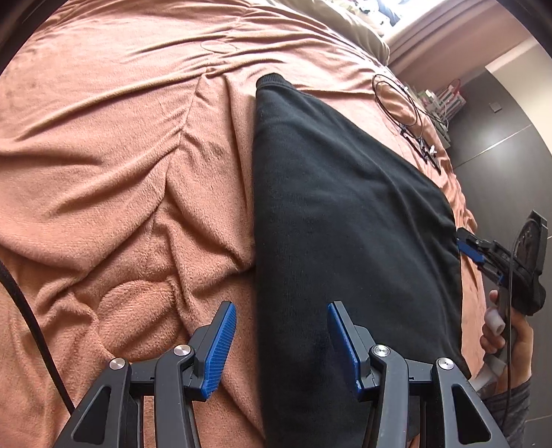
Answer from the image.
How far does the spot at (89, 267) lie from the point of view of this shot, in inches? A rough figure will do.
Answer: Approximately 4 in.
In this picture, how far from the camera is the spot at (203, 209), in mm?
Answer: Approximately 145 mm.
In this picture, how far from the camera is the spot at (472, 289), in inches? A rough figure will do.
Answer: Approximately 16 in.
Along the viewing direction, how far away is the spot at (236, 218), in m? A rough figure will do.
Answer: Approximately 0.16 m.
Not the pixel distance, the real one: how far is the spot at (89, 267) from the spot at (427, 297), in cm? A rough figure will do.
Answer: Approximately 26 cm.
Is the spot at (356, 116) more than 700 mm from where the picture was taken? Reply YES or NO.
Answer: NO.
